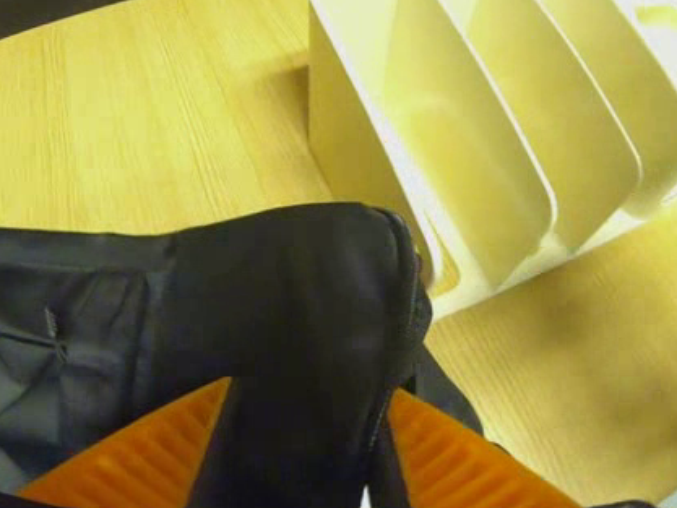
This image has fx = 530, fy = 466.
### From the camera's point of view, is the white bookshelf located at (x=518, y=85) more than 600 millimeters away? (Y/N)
N.

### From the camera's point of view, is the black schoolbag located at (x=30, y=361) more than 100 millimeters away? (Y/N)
Y.

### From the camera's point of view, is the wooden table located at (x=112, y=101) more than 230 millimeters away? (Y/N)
Y.

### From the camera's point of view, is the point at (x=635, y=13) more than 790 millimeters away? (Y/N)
N.

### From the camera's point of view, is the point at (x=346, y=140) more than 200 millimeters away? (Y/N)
Y.

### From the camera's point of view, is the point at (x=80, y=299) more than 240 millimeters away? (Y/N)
Y.

